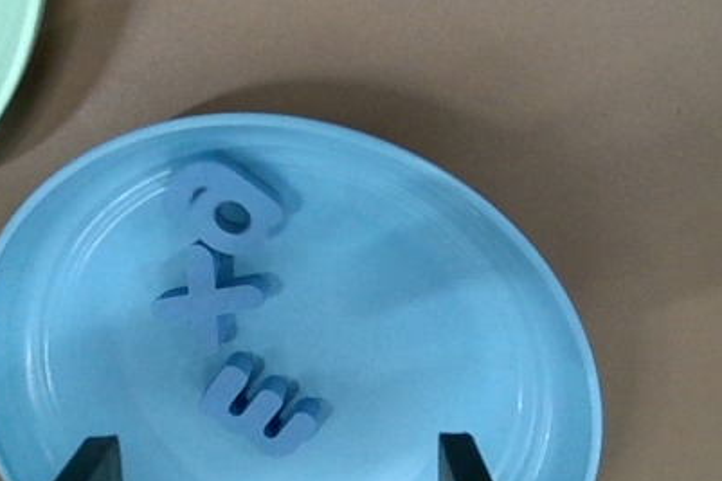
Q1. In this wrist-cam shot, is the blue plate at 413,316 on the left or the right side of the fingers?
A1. right

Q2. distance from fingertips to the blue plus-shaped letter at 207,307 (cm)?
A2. 7.1 centimetres

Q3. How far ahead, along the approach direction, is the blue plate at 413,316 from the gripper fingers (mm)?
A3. 55 millimetres

